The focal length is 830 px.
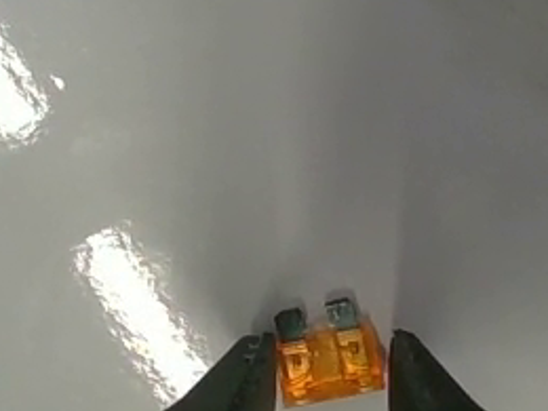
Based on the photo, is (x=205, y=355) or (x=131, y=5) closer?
(x=131, y=5)

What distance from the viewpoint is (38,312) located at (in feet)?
0.49

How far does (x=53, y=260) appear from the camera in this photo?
14.5 centimetres

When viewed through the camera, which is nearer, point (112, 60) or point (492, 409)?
point (112, 60)

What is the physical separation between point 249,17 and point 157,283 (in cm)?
4.9

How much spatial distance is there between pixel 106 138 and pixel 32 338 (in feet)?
0.14

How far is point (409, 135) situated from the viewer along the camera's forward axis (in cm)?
13.4

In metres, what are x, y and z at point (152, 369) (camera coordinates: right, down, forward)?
(-0.022, 0.030, 0.153)

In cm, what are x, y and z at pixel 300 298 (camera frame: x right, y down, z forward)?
(0.5, 1.7, 14.6)

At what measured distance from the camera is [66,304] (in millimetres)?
148

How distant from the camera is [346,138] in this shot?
0.13 metres

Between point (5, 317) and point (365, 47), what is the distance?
0.08 m

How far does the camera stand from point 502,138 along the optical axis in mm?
133

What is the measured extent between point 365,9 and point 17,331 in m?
0.08

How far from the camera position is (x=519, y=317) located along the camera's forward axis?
5.76 inches

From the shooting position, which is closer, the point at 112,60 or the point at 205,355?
the point at 112,60

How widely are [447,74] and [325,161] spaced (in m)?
0.02

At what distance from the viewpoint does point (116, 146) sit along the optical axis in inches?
5.36

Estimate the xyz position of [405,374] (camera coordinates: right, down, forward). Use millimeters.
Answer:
(20, 25, 122)

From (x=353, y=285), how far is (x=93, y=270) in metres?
0.04

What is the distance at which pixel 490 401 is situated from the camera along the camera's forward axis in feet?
0.51
